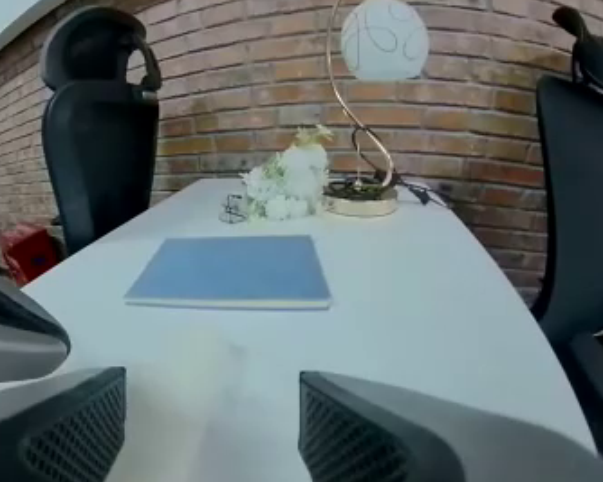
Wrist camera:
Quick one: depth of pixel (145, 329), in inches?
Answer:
About 8.6 inches.
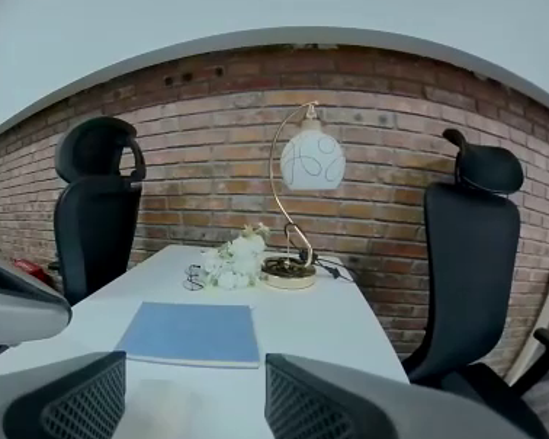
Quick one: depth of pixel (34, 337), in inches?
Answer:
About 2.8 inches.
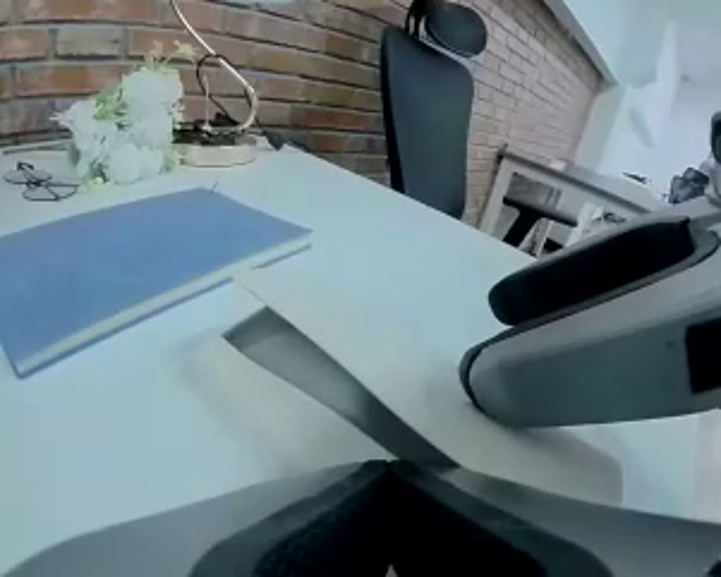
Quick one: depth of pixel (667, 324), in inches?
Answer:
About 2.6 inches.
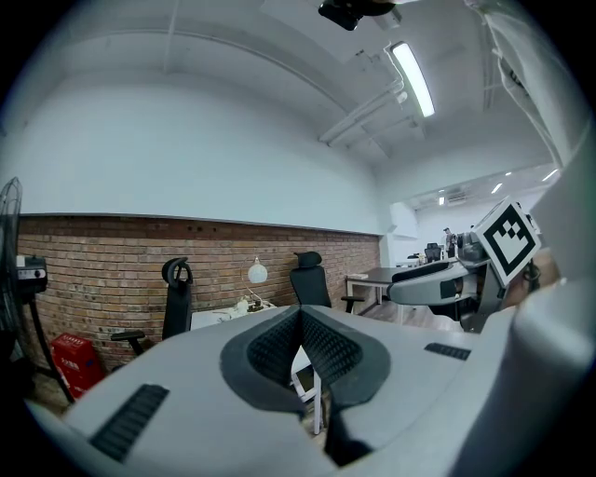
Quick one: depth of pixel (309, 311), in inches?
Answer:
About 3.8 inches.
